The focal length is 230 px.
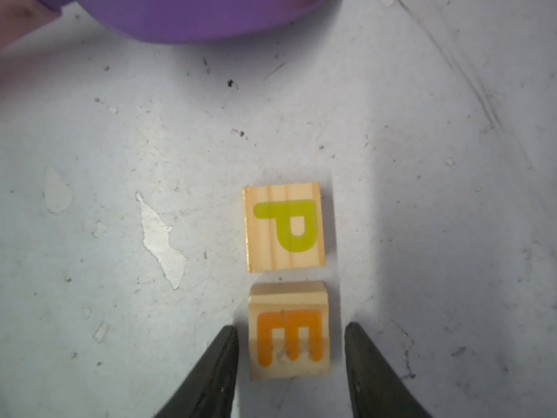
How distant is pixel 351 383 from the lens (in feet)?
0.288

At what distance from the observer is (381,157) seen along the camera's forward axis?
0.102m

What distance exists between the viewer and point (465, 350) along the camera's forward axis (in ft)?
0.331

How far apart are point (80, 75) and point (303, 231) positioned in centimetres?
11.0

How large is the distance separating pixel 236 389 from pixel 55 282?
0.275 ft

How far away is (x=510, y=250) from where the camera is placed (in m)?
0.102

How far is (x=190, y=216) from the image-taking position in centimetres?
10.0

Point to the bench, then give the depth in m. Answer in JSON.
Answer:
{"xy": [103, 181], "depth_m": 0.100}

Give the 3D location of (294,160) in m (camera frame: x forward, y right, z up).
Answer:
(0.102, 0.007, 0.020)

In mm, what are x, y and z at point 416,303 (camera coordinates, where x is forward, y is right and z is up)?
(101, 61, -39)

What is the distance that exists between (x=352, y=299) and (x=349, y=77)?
0.091 metres

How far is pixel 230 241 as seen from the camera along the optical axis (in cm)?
10.1

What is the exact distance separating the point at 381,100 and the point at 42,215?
0.150m

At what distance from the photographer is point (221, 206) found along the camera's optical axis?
0.101 metres

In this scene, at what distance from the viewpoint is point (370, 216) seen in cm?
10.2
